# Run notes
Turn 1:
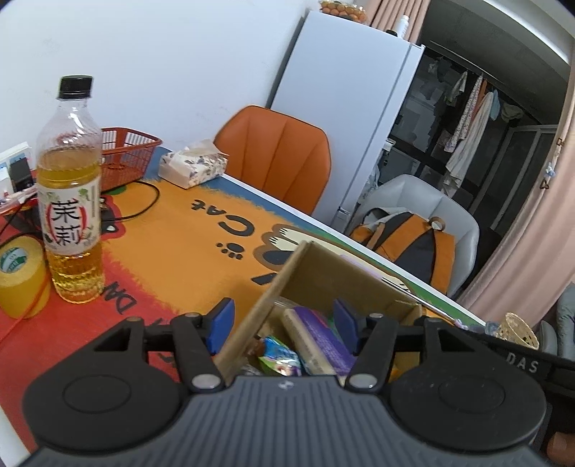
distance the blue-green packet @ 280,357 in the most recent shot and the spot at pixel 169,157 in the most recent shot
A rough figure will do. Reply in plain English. Measured point to point, the blue-green packet @ 280,357 in the most recent shot and the spot at pixel 169,157 in the most recent shot are 45cm apart.
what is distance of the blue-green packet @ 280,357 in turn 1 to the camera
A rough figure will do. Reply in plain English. In camera coordinates, the blue-green packet @ 280,357 in turn 1 has a depth of 21cm.
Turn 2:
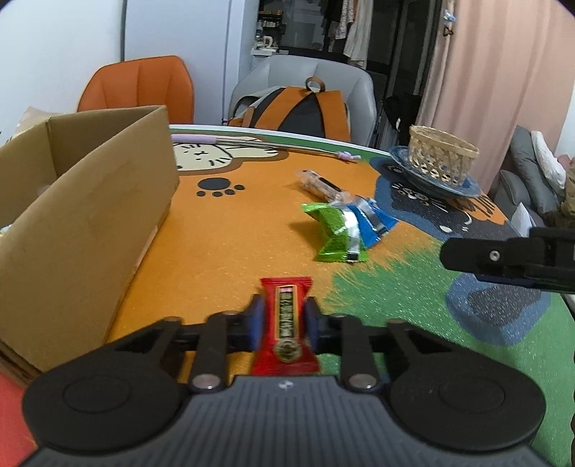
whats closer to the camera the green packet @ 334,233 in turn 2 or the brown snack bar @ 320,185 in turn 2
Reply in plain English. In the comparison between the green packet @ 334,233 in turn 2 and the brown snack bar @ 320,185 in turn 2, the closer to the camera is the green packet.
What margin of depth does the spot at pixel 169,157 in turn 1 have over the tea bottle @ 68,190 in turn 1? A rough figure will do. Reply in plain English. From the camera, the spot at pixel 169,157 in turn 1 is more distant than the tea bottle @ 68,190 in turn 1 by 34cm.
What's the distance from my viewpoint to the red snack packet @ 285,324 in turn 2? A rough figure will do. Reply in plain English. The red snack packet @ 285,324 in turn 2 lies at roughly 13cm from the camera.
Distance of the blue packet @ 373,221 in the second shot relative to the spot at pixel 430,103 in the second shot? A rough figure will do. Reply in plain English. In the real scene, the spot at pixel 430,103 in the second shot and the blue packet @ 373,221 in the second shot are separated by 147cm, point to point.
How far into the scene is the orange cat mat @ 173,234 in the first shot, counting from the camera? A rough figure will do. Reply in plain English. The depth of the orange cat mat @ 173,234 in the first shot is 38cm.
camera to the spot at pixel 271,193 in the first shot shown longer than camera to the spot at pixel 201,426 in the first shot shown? Yes
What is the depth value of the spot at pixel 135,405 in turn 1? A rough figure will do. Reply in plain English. Looking through the camera, the spot at pixel 135,405 in turn 1 is about 4cm away.
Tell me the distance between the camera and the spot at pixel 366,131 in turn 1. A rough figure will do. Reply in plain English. Seen from the camera, the spot at pixel 366,131 in turn 1 lies at a depth of 101cm.
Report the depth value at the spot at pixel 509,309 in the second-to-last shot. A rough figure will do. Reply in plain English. Along the camera's viewing axis, the spot at pixel 509,309 in the second-to-last shot is 134cm out.
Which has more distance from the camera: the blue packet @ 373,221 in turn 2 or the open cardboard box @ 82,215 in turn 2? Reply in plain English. Between the open cardboard box @ 82,215 in turn 2 and the blue packet @ 373,221 in turn 2, the one lying at greater depth is the blue packet.
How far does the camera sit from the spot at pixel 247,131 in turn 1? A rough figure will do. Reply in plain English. The distance between the lens and the spot at pixel 247,131 in turn 1 is 99cm.
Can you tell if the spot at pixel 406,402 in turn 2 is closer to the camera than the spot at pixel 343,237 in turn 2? Yes
